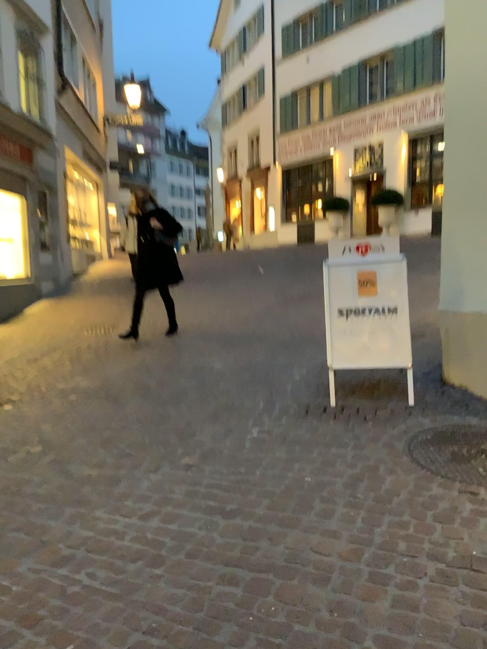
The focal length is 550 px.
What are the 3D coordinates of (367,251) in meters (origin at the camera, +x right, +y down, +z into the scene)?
(0.83, -0.49, 3.73)

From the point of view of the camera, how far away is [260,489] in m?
2.60

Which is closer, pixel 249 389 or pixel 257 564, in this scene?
pixel 257 564

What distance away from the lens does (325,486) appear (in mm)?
2574

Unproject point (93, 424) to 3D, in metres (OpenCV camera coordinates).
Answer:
(-0.99, 0.66, 3.66)

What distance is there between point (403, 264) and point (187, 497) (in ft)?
7.01

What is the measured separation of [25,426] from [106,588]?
199cm

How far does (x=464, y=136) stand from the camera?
3.66 m

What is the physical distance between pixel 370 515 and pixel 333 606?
1.91 feet

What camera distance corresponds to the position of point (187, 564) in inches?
81.4

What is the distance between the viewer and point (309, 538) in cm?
217

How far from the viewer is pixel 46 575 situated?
209 cm

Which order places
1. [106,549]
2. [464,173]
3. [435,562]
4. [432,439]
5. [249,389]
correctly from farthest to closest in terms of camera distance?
[249,389]
[464,173]
[432,439]
[106,549]
[435,562]

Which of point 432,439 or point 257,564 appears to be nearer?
point 257,564

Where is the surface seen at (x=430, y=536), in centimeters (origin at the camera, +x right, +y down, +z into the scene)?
(72, 81, 214)

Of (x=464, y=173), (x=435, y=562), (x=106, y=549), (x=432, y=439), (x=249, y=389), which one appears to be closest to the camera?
(x=435, y=562)

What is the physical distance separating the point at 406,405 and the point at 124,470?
179 cm

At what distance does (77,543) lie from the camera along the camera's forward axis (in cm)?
227

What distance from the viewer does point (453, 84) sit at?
3.62 metres

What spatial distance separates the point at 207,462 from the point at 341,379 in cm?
134

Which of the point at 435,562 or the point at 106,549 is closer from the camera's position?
the point at 435,562

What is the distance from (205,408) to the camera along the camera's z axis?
12.4 feet

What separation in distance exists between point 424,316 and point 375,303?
1.60 feet
